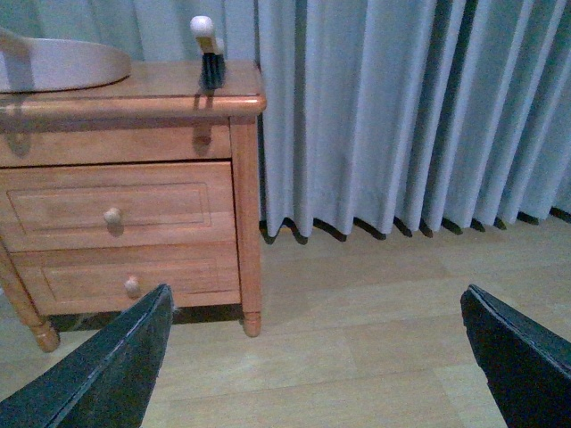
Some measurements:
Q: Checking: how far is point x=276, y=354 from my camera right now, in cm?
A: 73.1
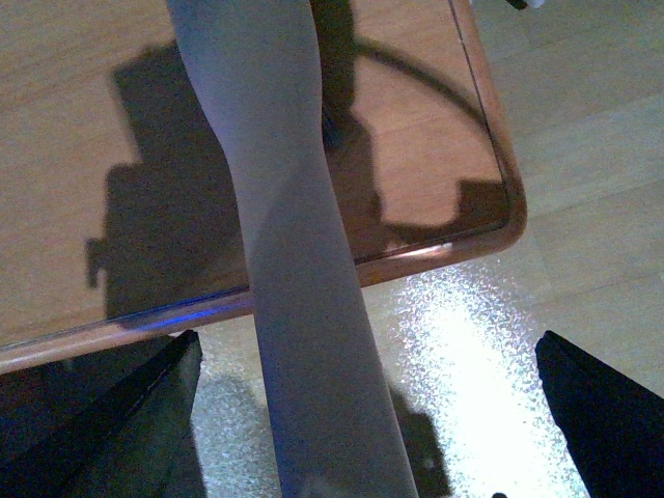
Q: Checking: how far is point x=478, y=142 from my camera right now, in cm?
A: 15.6
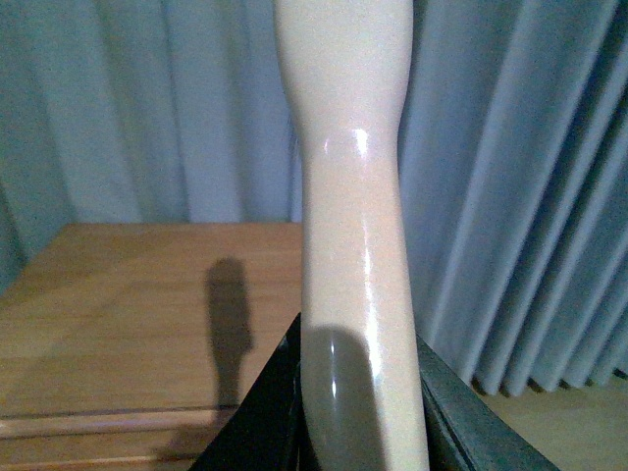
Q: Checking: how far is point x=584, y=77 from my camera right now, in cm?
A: 59.5
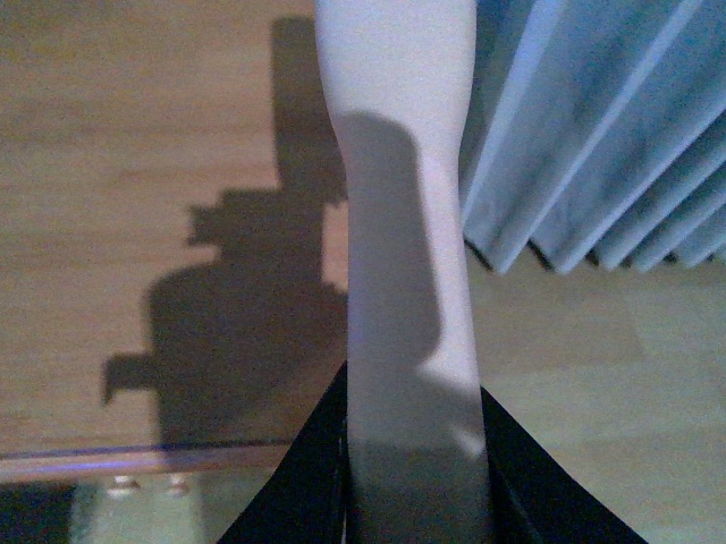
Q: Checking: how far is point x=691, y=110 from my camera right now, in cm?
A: 52.2
